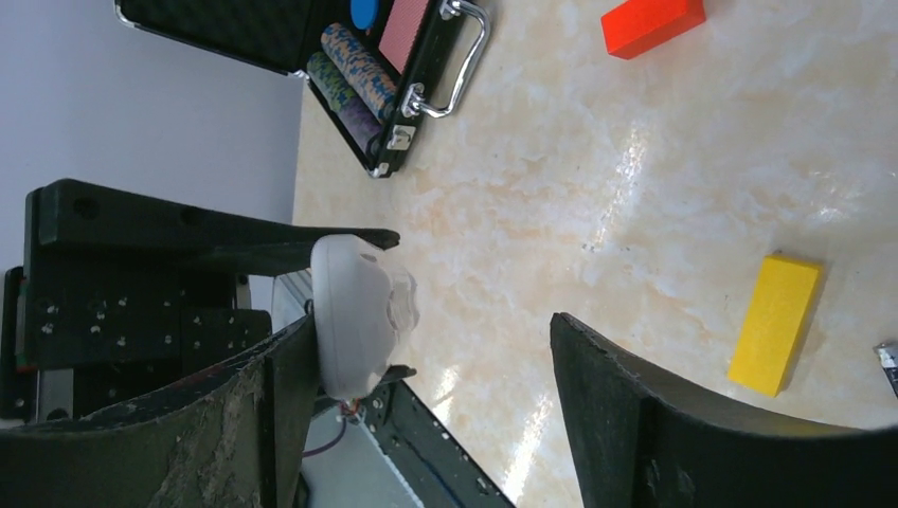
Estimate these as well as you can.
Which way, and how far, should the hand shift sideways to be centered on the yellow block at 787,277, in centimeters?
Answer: The left-right offset of the yellow block at 787,277 with respect to the end effector is 18.1 cm right.
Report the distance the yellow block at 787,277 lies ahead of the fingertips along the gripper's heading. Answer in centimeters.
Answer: Moving straight along its axis, the tool tip reaches the level of the yellow block at 787,277 after 6.4 cm.
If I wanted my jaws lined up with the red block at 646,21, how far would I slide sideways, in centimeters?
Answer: Laterally, the red block at 646,21 lies away from the gripper tips by 12.0 cm right.
